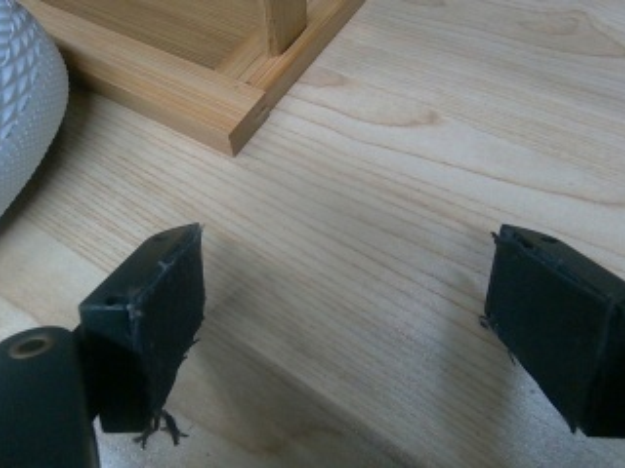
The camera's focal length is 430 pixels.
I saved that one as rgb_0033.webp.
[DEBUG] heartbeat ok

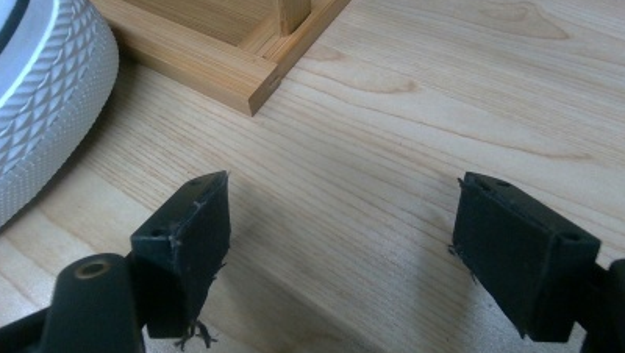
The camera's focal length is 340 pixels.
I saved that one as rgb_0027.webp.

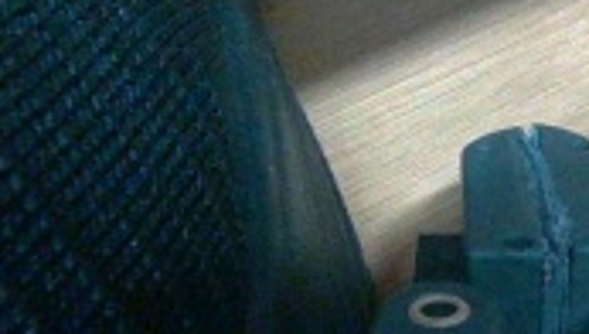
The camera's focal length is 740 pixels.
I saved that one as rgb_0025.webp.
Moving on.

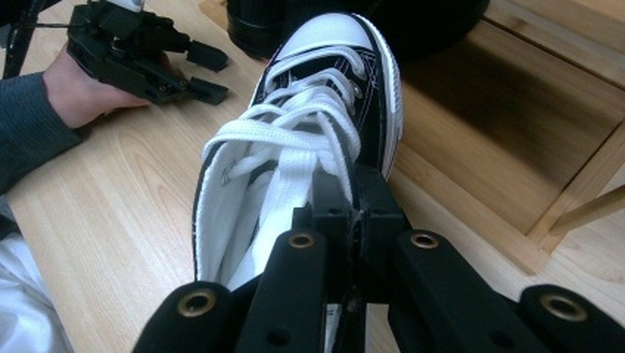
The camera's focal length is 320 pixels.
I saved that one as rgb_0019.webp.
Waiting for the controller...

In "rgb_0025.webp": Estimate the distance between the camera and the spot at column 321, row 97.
Its depth is about 0.139 metres.
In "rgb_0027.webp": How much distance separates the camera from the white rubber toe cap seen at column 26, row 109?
Its depth is about 0.094 metres.
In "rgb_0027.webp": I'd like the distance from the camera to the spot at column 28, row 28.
The camera is 0.093 metres from the spot at column 28, row 28.
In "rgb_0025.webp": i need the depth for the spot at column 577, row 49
That's 0.131 metres.
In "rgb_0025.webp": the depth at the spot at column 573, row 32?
Looks like 0.134 metres.
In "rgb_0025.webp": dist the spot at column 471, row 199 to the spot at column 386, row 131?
Best guess: 0.051 metres.
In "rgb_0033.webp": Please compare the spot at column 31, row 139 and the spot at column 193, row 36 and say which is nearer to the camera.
The spot at column 31, row 139 is nearer.
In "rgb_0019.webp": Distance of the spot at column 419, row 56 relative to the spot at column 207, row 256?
Looks like 0.307 metres.
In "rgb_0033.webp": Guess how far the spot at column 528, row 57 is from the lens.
I'd estimate 0.149 metres.
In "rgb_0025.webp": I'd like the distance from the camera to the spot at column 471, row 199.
Close to 0.081 metres.
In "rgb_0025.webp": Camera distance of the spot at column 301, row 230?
It's 0.087 metres away.
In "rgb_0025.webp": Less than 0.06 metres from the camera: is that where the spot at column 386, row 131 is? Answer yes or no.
no
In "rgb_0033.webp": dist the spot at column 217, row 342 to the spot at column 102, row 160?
I get 0.070 metres.
